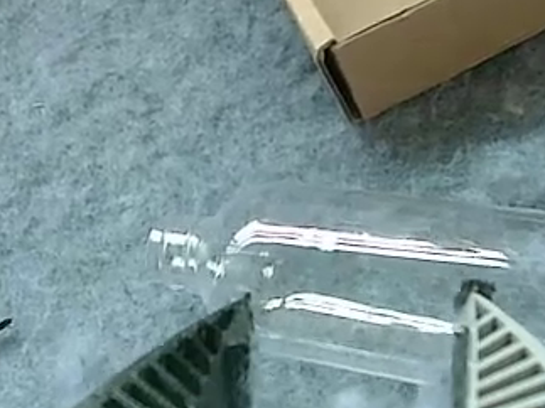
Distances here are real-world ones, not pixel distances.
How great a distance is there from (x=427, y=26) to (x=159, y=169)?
0.300 ft

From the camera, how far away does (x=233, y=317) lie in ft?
0.43

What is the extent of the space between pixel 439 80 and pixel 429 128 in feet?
0.04

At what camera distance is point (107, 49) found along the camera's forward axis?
0.25 meters

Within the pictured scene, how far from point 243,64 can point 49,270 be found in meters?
0.09

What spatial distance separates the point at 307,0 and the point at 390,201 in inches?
2.24

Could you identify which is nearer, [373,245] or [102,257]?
[373,245]

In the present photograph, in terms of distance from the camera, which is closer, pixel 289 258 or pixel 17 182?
pixel 289 258

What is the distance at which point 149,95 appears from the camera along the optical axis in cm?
23.6

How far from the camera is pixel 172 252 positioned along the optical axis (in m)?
0.22

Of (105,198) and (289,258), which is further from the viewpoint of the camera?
(105,198)

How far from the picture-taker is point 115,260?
0.22 m

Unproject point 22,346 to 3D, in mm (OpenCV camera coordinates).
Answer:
(-73, 42, 222)

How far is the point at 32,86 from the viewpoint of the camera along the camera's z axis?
0.25 meters

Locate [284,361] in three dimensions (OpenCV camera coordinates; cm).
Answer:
(0.3, 4.1, 19.7)

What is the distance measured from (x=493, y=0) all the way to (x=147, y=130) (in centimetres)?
10.8

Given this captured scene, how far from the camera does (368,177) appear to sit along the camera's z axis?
8.08 inches

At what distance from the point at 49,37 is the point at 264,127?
8.7cm

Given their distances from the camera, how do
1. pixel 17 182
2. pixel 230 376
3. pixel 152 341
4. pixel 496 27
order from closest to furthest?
pixel 230 376 → pixel 496 27 → pixel 152 341 → pixel 17 182

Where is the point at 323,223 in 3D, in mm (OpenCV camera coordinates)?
(14, 5, 204)

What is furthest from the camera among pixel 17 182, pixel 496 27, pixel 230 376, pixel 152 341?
pixel 17 182

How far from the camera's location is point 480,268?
0.19 metres

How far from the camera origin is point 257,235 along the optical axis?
8.21 inches
